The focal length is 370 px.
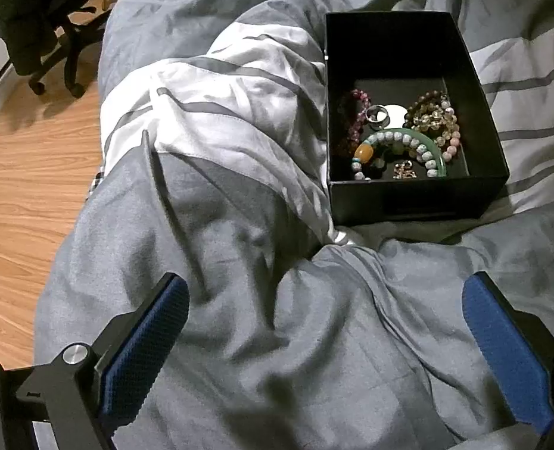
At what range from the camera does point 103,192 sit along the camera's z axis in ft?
0.56

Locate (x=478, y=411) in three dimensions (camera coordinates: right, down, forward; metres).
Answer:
(0.102, 0.104, 0.157)

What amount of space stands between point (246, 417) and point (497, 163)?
0.21 m

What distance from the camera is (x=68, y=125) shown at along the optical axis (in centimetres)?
123.4

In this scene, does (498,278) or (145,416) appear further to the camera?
(498,278)

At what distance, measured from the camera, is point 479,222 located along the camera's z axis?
0.789 feet

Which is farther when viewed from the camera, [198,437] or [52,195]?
[52,195]

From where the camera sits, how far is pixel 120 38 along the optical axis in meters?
0.31

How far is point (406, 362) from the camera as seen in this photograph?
0.556 ft

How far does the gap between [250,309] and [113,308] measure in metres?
0.06

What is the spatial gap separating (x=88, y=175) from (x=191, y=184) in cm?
108.4

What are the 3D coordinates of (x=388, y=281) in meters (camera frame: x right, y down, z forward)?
(0.066, 0.035, 0.213)

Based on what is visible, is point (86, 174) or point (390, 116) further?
point (86, 174)

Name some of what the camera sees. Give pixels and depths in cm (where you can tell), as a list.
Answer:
- grey striped duvet (271, 350): 16.5 cm
- black open box (486, 119): 21.4 cm
- amber bead (364, 153): 26.3 cm
- silver ring (377, 114)

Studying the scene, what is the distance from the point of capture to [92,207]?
0.17 meters

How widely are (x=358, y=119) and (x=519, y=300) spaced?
0.643ft

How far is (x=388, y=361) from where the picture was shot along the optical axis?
0.17 m

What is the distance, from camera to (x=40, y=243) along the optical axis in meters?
1.00
